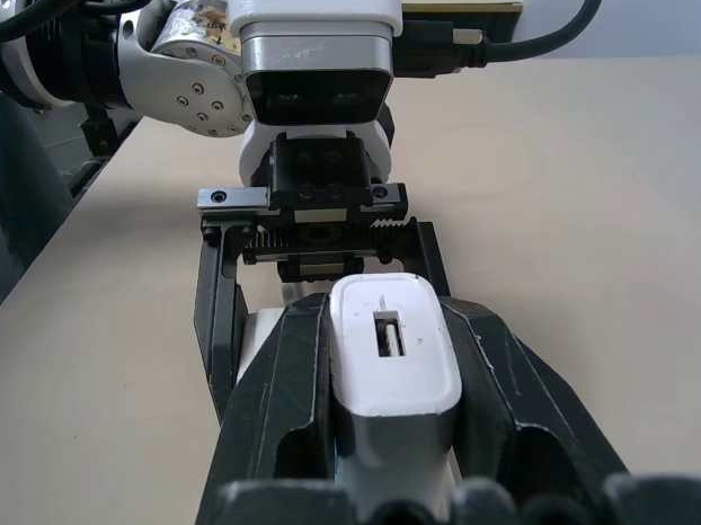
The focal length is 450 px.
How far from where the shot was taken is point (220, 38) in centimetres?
20.3

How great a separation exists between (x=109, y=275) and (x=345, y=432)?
20.4 centimetres

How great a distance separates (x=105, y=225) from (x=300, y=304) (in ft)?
0.766

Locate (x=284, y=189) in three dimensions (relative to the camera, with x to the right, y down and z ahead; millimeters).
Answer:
(-22, -24, 148)

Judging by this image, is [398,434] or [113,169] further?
[113,169]

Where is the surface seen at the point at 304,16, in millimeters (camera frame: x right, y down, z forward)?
(-11, -62, 112)

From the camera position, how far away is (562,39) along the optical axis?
14.9cm

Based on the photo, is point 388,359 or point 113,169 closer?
point 388,359

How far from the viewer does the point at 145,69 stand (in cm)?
20.7

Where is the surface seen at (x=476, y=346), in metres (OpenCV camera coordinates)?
(0.020, 0.014, 0.072)

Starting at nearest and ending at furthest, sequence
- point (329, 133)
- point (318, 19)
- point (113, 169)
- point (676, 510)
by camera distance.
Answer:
point (676, 510) < point (318, 19) < point (329, 133) < point (113, 169)

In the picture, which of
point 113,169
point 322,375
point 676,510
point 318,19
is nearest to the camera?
point 676,510

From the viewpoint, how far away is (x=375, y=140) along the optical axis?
0.583ft

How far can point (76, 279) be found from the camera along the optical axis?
22.9 centimetres

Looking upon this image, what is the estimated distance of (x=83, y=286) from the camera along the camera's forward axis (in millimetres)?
224

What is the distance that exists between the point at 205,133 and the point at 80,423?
15.1cm

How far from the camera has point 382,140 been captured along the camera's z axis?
18.1cm

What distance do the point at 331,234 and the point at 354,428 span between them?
102mm

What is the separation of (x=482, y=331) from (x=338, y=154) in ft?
0.325

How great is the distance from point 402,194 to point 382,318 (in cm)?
8.2

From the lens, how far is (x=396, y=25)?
0.118 meters

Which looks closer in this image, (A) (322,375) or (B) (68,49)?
(A) (322,375)

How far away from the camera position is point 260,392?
0.063 metres
